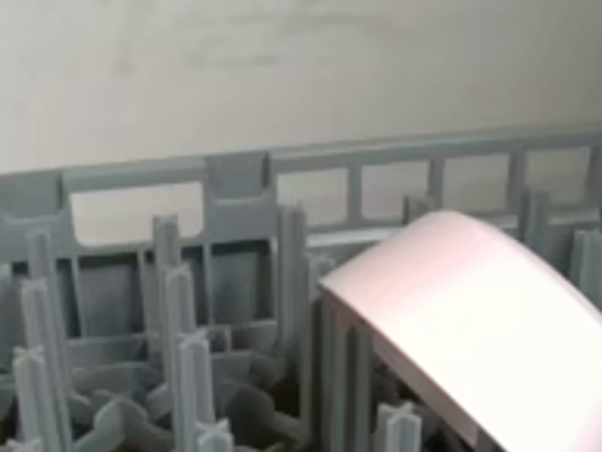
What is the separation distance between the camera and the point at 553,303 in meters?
0.310

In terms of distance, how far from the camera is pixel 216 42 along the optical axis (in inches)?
23.84

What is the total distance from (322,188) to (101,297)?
12.3 centimetres

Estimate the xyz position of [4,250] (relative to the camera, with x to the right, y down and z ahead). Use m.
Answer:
(-0.140, 0.011, 0.465)

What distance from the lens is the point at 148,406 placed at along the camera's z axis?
44.5cm

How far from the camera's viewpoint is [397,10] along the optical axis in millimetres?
621

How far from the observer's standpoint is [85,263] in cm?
48.8

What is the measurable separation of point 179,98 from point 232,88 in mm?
32

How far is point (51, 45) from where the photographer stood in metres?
0.585

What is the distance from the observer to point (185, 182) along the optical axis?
19.19 inches

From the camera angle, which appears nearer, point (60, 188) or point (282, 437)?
point (282, 437)

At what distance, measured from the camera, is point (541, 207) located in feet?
1.607

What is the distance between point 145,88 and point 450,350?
355 millimetres

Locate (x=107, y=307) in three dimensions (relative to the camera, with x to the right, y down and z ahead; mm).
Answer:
(-97, 41, 498)

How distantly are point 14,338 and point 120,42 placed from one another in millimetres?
203

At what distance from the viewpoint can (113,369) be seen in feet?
1.552

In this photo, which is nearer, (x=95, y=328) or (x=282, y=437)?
(x=282, y=437)

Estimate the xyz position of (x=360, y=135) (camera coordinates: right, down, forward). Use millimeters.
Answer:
(34, -54, 642)

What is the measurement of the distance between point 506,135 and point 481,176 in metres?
0.032

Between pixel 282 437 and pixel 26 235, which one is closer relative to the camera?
pixel 282 437

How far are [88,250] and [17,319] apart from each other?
4.8cm
